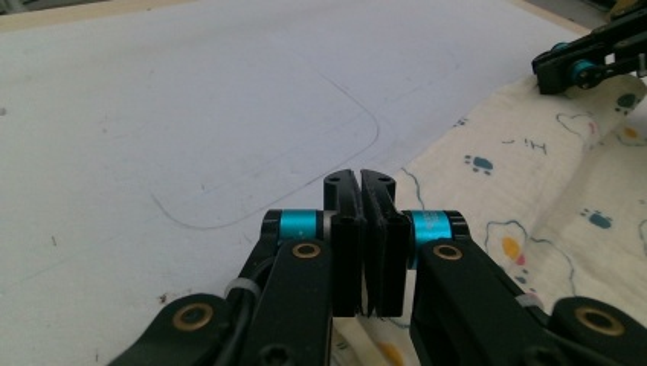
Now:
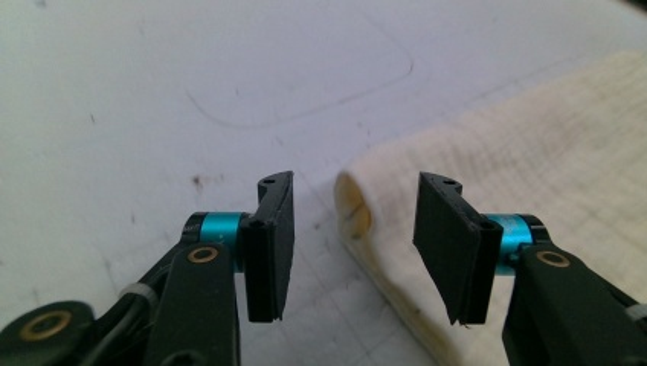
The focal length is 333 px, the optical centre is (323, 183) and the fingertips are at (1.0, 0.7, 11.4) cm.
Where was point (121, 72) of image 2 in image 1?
[84, 181]
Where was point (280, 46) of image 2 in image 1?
[243, 126]
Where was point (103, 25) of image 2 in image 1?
[65, 128]
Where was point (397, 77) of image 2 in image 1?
[364, 146]
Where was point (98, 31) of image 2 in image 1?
[60, 136]
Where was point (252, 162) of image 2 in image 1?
[221, 268]
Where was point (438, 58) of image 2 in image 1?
[403, 119]
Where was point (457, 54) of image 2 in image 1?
[421, 111]
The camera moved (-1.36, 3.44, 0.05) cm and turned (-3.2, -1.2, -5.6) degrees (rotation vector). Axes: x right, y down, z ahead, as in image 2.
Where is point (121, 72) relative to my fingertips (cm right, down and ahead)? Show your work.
In image 1: (84, 181)
Lens distortion: small
With the camera's turn undone = (84, 181) rotated by (3.2, 1.2, 5.6) degrees = (96, 140)
Disparity in y = 140 − 72 = 68 px
Pixels from centre = 140 − 183 = -43 px
Depth = (focal length × move down − pixels from centre × move ahead) ÷ disparity = (333 × 3.44 − (-43) × 0.05) ÷ 68 = (1145.52 − (-2.15)) ÷ 68 = 1147.67 ÷ 68 = 16.9 cm
Right of the camera ≈ -10.4 cm
Down from the camera ≈ -5.7 cm
From the fingertips = (right, down, depth) − fingertips = (-10.4, -5.7, 16.9) − (1.0, 0.7, 11.4) = (-11.4, -6.4, 5.5) cm
Between the fingers? no
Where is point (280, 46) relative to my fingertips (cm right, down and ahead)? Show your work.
In image 1: (243, 126)
Lens distortion: small
With the camera's turn undone = (243, 126) rotated by (3.2, 1.2, 5.6) degrees = (256, 100)
Disparity in y = 100 − 46 = 54 px
Pixels from centre = 100 − 183 = -83 px
Depth = (focal length × move down − pixels from centre × move ahead) ÷ disparity = (333 × 3.44 − (-83) × 0.05) ÷ 54 = (1145.52 − (-4.15)) ÷ 54 = 1149.67 ÷ 54 = 21.3 cm
Right of the camera = (x − centre x) × depth ÷ focal length = (280 − 323) × 21.3 ÷ 333 = -2.8 cm
Down from the camera = (y − centre y) × depth ÷ focal length = (46 − 183) × 21.3 ÷ 333 = -8.8 cm
From the fingertips = (right, down, depth) − fingertips = (-2.8, -8.8, 21.3) − (1.0, 0.7, 11.4) = (-3.8, -9.5, 9.9) cm
Between the fingers? no
